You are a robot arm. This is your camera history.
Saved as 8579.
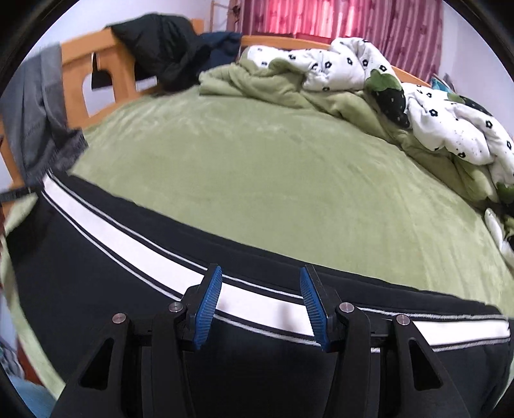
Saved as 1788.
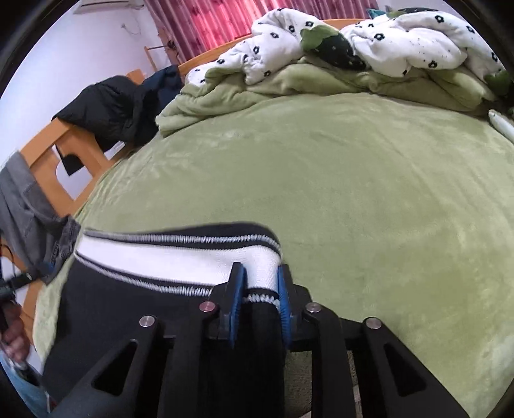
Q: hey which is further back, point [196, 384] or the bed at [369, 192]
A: the bed at [369, 192]
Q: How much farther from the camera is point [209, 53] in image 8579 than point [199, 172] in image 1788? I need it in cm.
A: 32.4 centimetres
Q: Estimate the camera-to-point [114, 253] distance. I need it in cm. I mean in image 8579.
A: 18.5 centimetres
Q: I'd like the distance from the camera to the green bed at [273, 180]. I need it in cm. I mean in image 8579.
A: 30.3 centimetres
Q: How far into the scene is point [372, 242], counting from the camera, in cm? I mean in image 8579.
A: 23.7 centimetres
